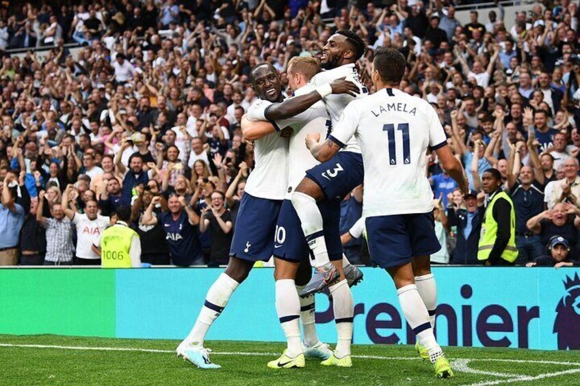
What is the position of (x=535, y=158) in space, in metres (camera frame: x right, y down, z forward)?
(3.42, -0.49, 13.57)

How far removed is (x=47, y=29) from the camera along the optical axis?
95.7 ft

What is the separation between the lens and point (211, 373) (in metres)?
7.21

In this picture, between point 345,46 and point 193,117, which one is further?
point 193,117

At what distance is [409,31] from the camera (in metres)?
19.3

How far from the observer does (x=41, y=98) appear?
2423 centimetres

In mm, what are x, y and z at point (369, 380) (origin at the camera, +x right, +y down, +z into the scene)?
(552, 1297, 6738)

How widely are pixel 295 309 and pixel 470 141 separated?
8.30 metres

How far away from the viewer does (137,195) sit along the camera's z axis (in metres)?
15.7

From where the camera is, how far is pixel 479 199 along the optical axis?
13.3 meters

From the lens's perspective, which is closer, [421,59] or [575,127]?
[575,127]

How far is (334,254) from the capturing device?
25.1 ft

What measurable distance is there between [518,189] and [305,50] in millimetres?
7873

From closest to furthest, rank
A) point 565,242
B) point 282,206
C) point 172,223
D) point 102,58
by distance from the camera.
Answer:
1. point 282,206
2. point 565,242
3. point 172,223
4. point 102,58

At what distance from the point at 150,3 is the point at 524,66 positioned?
43.8 feet

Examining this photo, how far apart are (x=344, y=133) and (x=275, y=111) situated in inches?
27.1

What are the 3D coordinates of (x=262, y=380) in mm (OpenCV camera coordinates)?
(-194, 1312, 6812)

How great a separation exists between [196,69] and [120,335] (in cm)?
984

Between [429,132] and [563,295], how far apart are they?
4682mm

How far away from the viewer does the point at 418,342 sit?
7523mm

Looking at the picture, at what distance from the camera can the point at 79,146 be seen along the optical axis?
20.1 meters

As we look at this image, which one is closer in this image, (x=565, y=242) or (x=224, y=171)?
(x=565, y=242)

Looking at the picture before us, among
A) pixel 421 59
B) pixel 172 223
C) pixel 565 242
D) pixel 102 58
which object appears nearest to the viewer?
pixel 565 242
